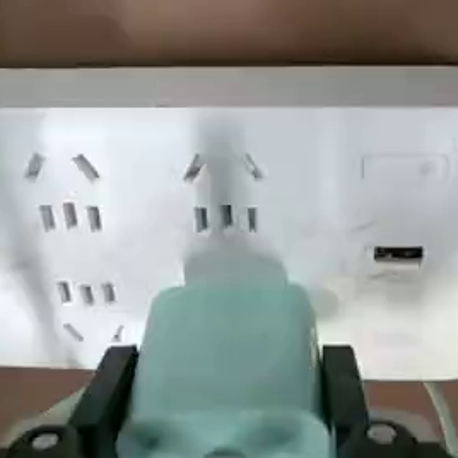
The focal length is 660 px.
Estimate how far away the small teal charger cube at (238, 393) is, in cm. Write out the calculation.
True size ≈ 3.7 cm
Edge pixels: (132, 397), (320, 390)
Apparent size = sqrt((320 - 132)^2 + (397 - 390)^2) = 188 px
Depth = focal length * true size / apparent size = 660 * 3.7 / 188 = 13.0 cm
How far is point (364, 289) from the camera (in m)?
0.176
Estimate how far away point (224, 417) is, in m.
0.124
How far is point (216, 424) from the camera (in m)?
0.125
